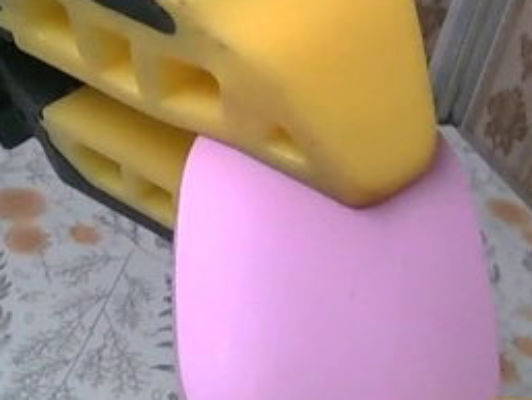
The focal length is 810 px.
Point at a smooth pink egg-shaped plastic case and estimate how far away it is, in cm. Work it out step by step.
Pixel: (336, 324)
Opposite edges: (176, 332), (495, 332)
Size in pixels = 495 − 176 = 319 px
True size ≈ 3.8 cm
Depth = focal length × true size ÷ size in pixels = 810 × 3.8 ÷ 319 = 9.6 cm
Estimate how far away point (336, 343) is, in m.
0.094
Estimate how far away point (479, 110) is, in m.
0.854
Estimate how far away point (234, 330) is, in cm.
9.3
